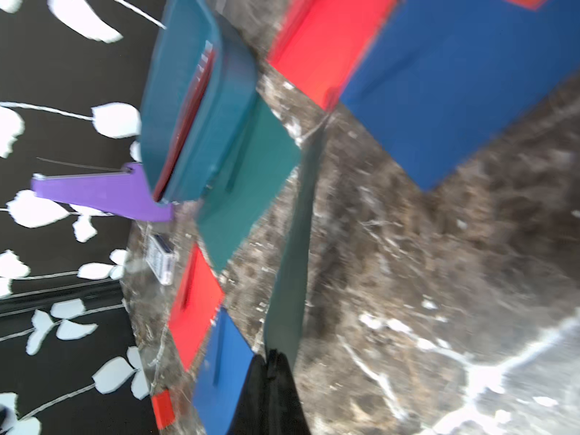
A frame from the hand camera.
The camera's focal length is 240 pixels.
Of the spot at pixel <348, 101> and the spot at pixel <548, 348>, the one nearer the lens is the spot at pixel <548, 348>.
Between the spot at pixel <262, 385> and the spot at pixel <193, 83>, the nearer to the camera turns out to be the spot at pixel <262, 385>.
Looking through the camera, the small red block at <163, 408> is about 48 centimeters away.
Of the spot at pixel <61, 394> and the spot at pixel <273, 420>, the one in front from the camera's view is the spot at pixel <273, 420>.
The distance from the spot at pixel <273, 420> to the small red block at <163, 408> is 60 centimeters.
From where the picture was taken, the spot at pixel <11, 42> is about 34 centimeters away.
